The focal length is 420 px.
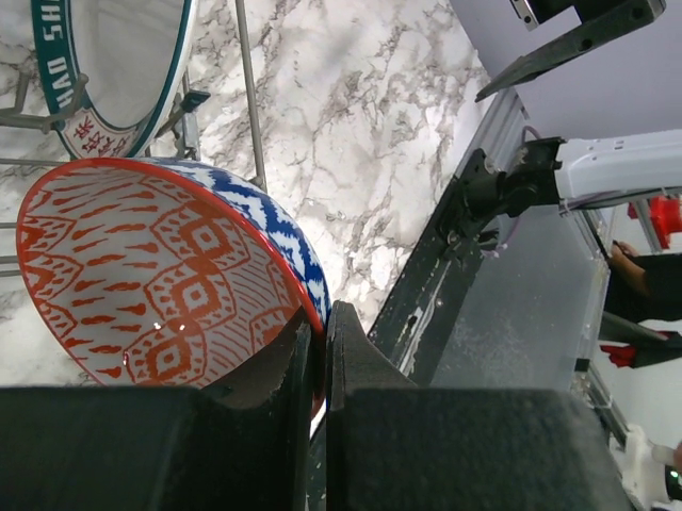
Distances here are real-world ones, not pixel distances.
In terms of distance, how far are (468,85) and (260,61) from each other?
1.346ft

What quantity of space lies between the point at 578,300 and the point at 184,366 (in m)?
0.923

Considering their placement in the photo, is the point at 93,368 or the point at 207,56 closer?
the point at 93,368

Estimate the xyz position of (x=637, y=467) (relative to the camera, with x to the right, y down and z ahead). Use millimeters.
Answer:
(642, 453, 906)

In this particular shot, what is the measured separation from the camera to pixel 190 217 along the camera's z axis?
156mm

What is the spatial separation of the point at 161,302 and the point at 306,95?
0.347 m

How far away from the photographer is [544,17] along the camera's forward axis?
13.28 inches

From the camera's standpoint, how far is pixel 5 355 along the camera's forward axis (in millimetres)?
268

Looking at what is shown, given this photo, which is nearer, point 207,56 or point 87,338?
point 87,338

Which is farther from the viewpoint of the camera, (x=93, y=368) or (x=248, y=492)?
(x=93, y=368)

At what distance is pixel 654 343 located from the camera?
161.3 centimetres

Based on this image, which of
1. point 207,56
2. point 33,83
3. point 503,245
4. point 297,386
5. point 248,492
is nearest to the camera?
point 248,492

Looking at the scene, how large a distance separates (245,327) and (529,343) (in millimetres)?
679

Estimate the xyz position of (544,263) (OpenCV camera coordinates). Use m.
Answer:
(0.387, 0.005, 0.809)

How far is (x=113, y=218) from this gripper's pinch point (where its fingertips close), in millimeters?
85

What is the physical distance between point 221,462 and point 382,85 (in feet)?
1.867

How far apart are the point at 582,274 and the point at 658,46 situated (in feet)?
1.550

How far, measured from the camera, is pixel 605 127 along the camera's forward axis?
0.756 m

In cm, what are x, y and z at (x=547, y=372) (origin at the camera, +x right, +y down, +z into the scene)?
(37.5, 20.6, 77.0)

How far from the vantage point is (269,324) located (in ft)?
0.563

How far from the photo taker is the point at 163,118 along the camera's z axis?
0.188 metres

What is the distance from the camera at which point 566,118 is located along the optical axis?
783 millimetres

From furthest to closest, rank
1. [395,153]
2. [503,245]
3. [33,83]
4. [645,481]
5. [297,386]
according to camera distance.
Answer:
1. [645,481]
2. [503,245]
3. [395,153]
4. [33,83]
5. [297,386]

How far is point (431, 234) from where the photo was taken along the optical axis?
23.00 inches

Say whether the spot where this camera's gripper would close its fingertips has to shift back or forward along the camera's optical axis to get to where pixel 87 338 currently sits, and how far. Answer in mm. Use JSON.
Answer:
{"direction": "forward", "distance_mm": 23}

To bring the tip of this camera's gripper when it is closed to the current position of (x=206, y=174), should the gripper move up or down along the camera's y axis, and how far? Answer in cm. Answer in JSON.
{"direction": "up", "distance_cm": 4.4}

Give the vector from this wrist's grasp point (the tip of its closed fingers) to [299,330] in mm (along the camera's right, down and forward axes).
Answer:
(-5, 0, -36)
